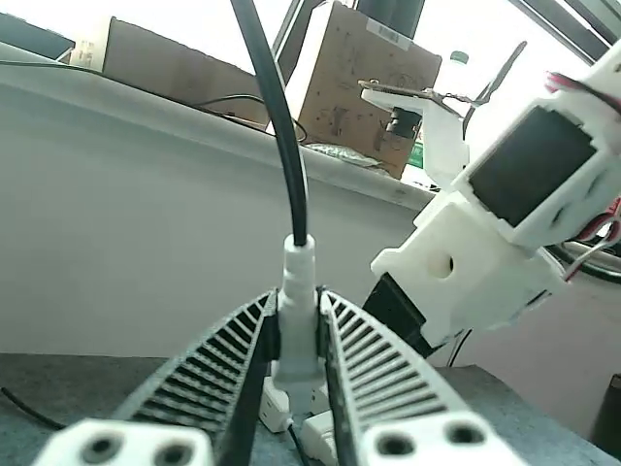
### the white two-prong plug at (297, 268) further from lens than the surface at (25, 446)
Nope.

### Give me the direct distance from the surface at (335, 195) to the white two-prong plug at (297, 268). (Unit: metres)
Around 0.426 m.

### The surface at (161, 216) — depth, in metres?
Around 0.445 m.

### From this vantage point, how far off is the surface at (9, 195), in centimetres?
Around 37.8 cm.

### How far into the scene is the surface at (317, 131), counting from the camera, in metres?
Around 0.560 m.

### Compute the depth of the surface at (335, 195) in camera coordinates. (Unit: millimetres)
Around 541 mm.

